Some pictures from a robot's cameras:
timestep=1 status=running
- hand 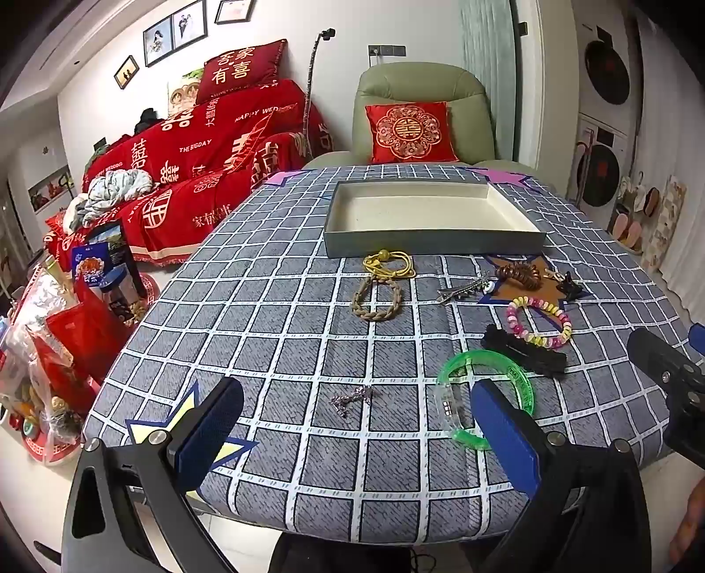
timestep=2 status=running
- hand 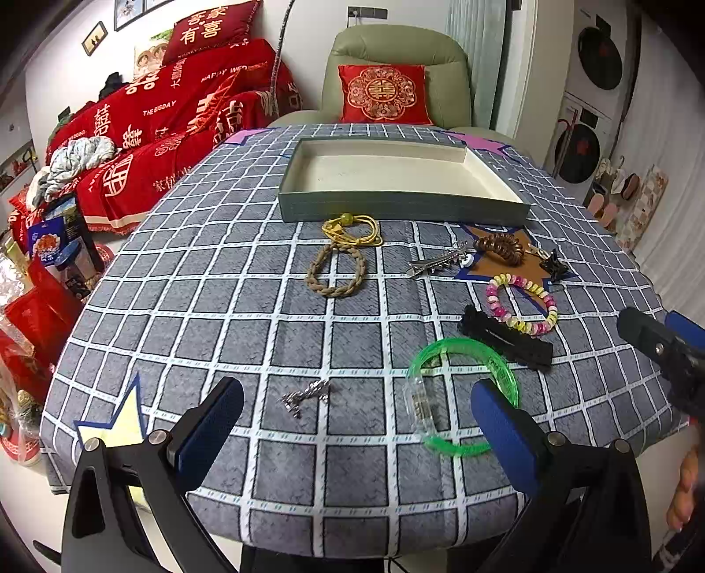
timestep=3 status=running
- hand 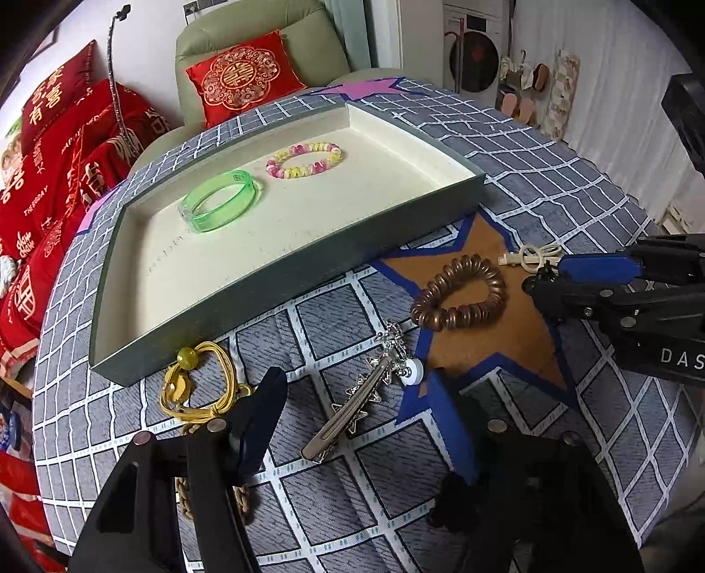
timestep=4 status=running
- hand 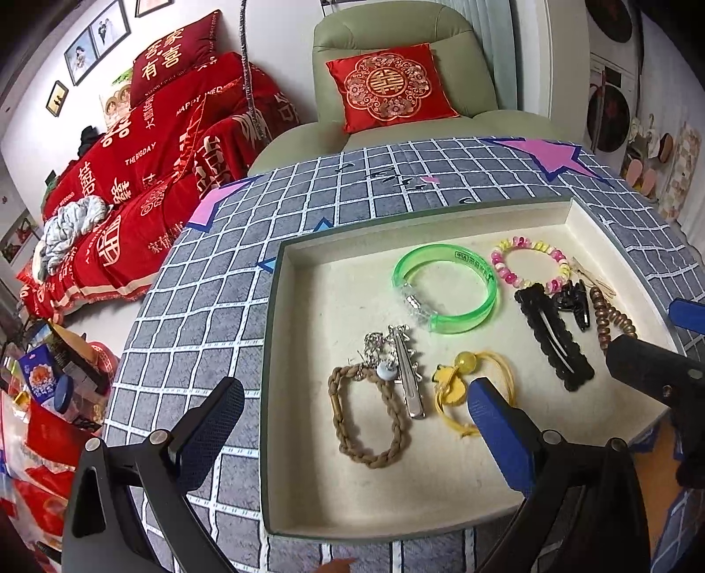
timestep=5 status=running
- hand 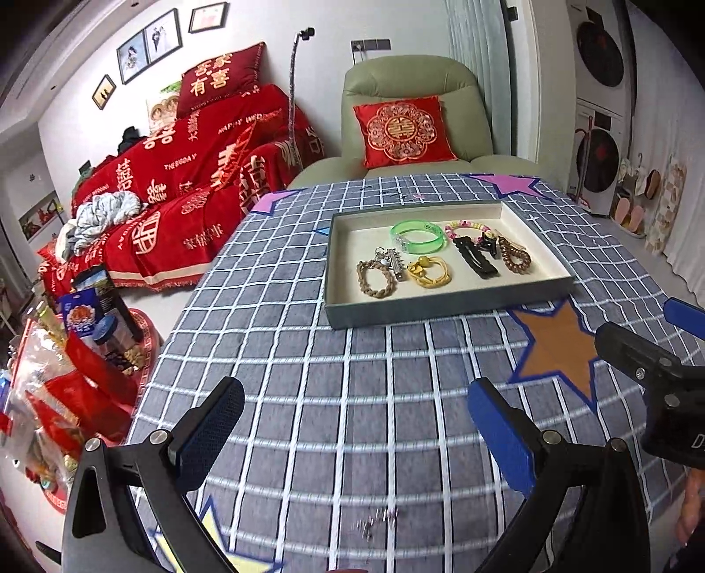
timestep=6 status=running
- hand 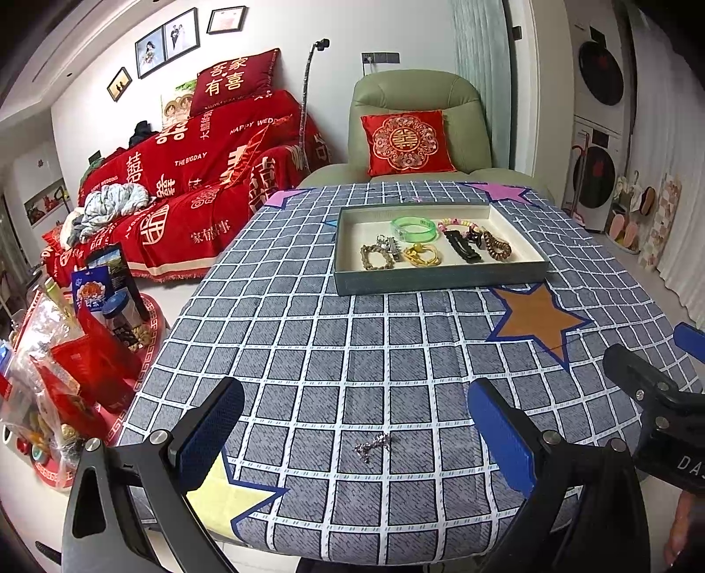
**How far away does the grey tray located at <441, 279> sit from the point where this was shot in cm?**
31.6 cm

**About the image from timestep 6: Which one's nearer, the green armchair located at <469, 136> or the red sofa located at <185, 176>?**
the green armchair

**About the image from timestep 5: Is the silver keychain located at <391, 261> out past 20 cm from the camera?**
yes

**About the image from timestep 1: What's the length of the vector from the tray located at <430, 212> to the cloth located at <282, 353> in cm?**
32.0 cm

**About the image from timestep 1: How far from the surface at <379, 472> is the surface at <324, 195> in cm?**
48.9 cm

